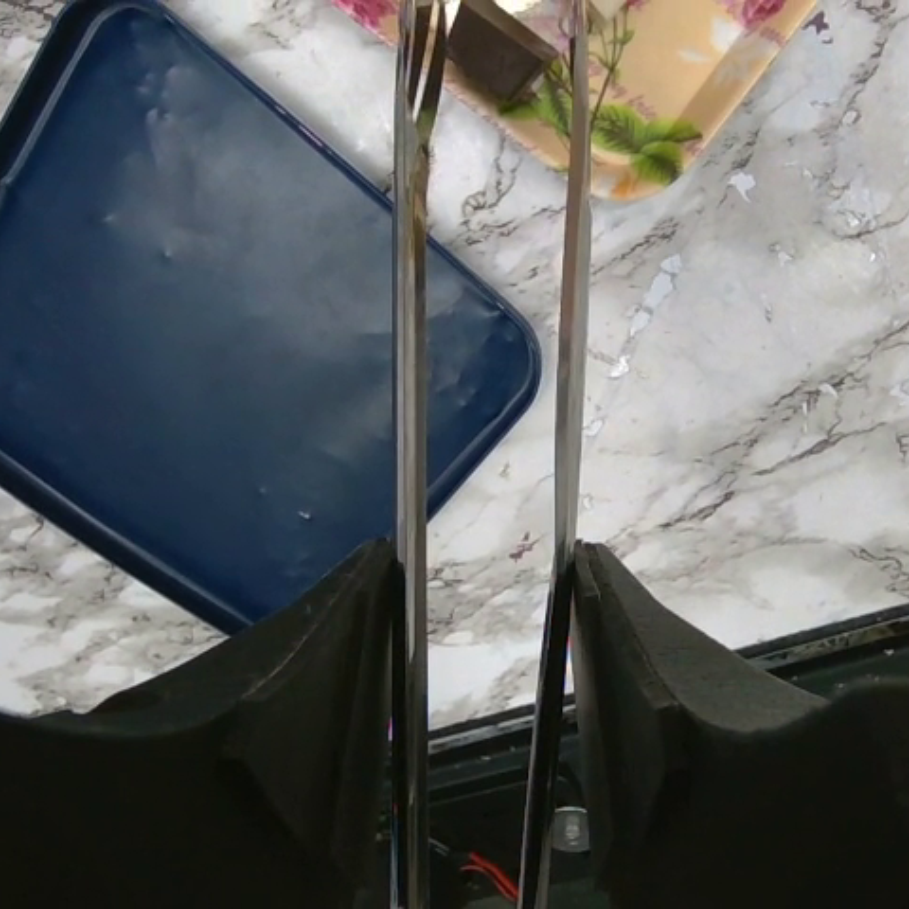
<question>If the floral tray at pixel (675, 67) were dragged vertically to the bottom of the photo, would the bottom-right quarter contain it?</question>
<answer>yes</answer>
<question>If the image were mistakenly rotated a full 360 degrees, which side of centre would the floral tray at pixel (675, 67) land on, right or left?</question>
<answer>right</answer>
